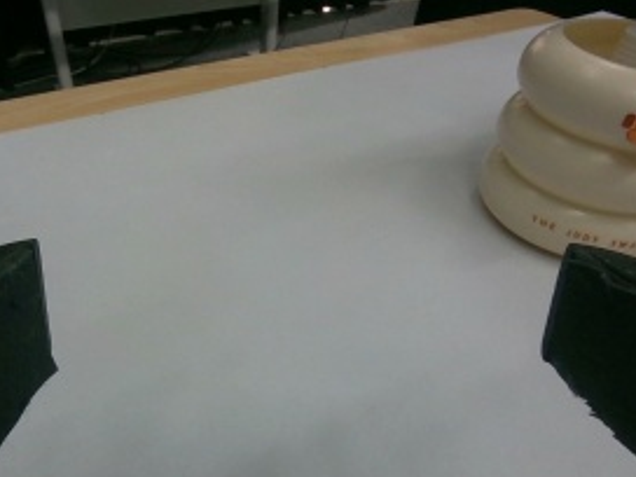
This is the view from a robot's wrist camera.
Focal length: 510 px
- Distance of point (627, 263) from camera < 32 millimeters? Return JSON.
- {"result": false}
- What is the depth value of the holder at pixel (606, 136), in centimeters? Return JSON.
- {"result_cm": 23.9}
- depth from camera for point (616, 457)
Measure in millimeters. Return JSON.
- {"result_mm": 203}
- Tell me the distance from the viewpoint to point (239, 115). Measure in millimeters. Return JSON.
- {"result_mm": 376}
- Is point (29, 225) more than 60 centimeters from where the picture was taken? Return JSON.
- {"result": false}
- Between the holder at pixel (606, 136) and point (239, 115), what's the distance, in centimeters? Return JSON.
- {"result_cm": 23.3}
